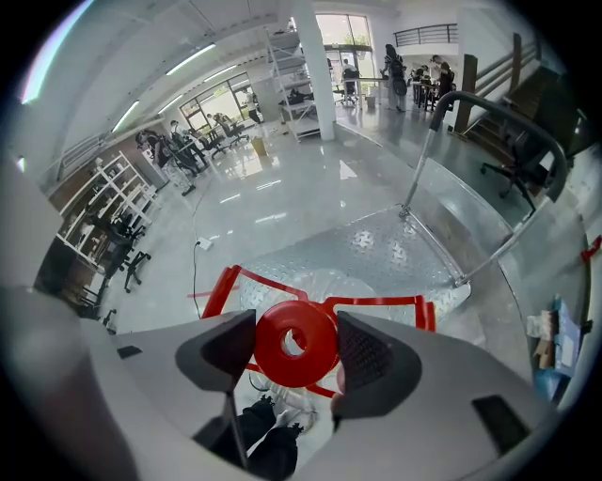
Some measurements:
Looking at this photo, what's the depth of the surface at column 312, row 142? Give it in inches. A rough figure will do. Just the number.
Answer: 85
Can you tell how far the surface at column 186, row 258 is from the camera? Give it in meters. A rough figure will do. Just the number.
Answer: 1.21
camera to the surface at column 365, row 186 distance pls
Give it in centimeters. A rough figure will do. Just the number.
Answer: 121
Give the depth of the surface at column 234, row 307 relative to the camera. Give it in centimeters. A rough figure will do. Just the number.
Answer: 83
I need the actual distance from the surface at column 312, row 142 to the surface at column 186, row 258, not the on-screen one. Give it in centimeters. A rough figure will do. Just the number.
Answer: 252
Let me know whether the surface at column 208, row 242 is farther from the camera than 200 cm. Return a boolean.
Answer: false
